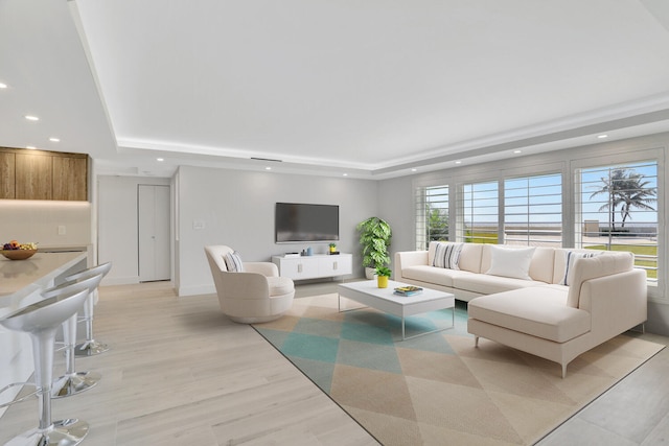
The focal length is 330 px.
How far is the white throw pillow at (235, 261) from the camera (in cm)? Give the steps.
Edges: (233, 251), (233, 272)
True span ~ 27.8 cm
Span in the image = 272 - 251 = 21 px
Depth = focal length * true span / span in the image = 330 * 27.8 / 21 = 436.9 cm
